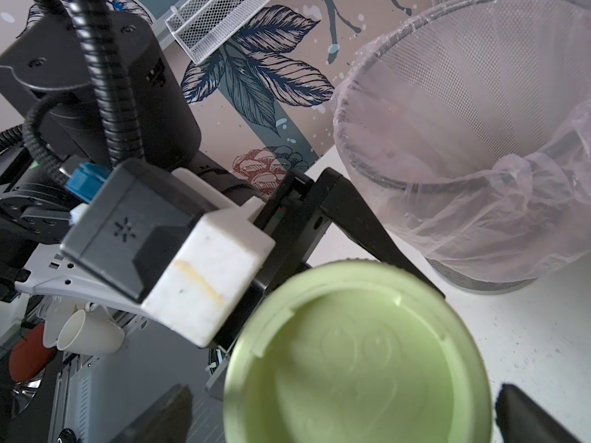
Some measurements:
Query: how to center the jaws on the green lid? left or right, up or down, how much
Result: 4 mm right / 2 mm up
